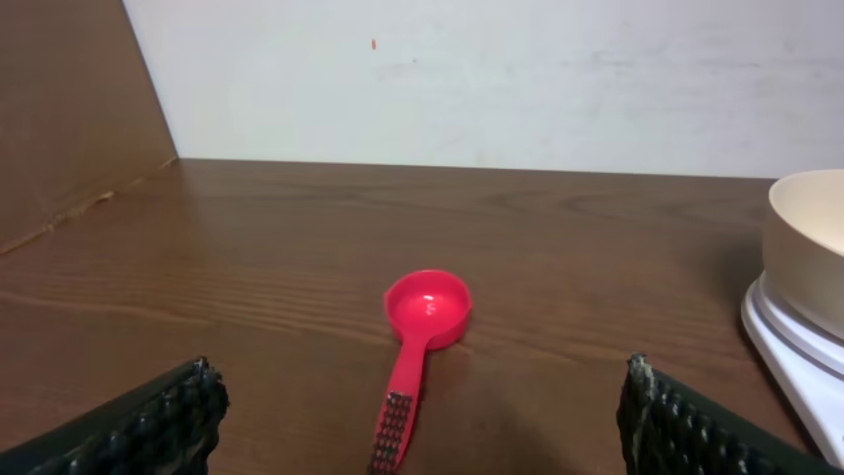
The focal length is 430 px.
### Which way should the bowl at (x=789, y=232) slide to reach the nearer side edge of the photo, right or left?
Options: right | left
right

### If this photo were rotated a quarter turn clockwise, which part would the scale at (x=801, y=351) end up in, top or bottom?
Options: top | bottom
bottom

